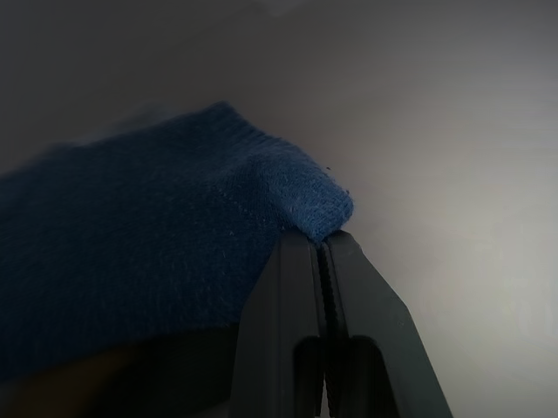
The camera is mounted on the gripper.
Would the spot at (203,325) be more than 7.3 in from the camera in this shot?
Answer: No
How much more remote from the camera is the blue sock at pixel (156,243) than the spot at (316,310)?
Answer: Approximately 1.6 in.
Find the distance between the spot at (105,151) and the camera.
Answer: Around 5.4 in.
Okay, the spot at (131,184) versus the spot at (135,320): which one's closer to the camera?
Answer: The spot at (135,320).
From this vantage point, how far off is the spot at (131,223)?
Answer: Somewhere near 4.4 in.
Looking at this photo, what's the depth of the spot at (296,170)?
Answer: Close to 3.9 in.
